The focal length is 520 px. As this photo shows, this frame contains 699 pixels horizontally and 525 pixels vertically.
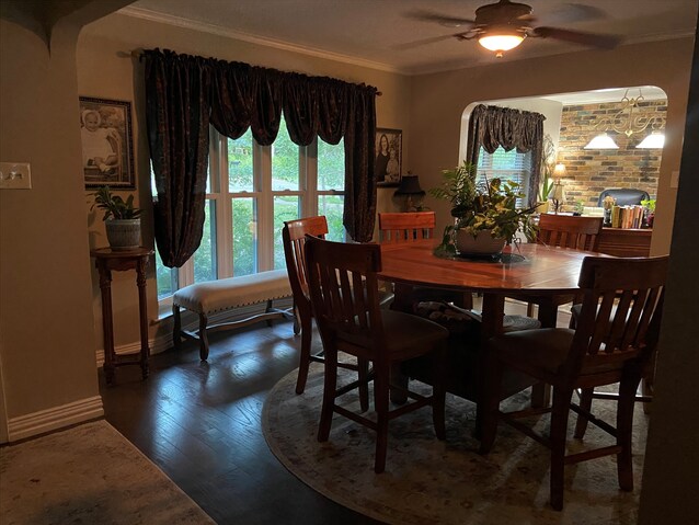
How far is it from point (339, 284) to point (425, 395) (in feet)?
3.60

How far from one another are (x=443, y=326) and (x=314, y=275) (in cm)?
79

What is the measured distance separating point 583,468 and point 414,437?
75 cm

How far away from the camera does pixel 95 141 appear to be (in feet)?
10.6

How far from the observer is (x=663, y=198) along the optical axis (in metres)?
3.90

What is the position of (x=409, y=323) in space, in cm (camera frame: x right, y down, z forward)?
(28, 29, 245)

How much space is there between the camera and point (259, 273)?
4.17 metres

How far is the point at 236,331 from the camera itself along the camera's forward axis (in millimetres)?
4153

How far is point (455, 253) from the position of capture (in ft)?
9.59

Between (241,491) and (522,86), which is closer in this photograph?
(241,491)

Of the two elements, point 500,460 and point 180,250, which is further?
point 180,250

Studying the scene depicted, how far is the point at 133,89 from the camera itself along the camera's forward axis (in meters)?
3.36

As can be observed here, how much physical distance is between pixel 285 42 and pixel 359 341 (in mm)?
2824

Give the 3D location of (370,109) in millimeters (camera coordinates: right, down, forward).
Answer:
(196, -1411, 4795)

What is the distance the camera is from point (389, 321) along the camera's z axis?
2477 mm

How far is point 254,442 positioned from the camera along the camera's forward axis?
8.05 feet

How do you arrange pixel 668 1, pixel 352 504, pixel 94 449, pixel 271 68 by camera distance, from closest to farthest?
pixel 352 504, pixel 94 449, pixel 668 1, pixel 271 68

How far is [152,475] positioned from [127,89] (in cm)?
238

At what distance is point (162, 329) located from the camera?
374cm

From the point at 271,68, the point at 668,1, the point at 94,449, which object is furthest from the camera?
the point at 271,68

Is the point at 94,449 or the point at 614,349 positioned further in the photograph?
the point at 94,449

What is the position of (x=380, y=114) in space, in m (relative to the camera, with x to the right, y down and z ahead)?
(0.30, -1.44, 5.08)

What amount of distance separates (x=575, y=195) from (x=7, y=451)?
7618mm
